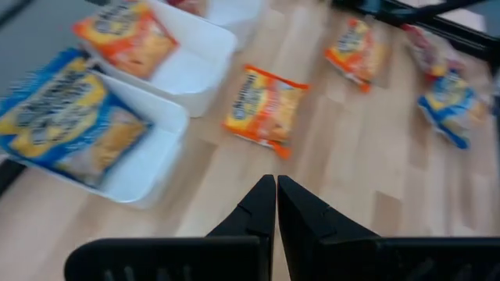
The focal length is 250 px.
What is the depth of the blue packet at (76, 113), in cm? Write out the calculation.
True span ≈ 12.4 cm
Opposite edges: (27, 162), (104, 86)
Span in pixels = sqrt((104 - 27)^2 + (162 - 86)^2) = 108 px
Distance = focal length * true span / span in pixels = 250 * 12.4 / 108 = 28.7 cm
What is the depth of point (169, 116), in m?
0.362
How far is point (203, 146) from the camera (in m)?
0.406
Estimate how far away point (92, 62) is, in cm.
36.9
